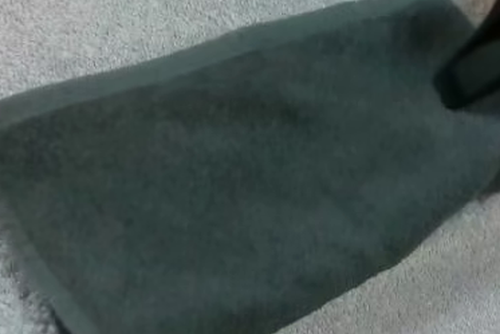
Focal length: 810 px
need width of the towel located at [247, 196]
140 mm
Could you estimate how far the towel located at [247, 196] is from the camera?
387 mm
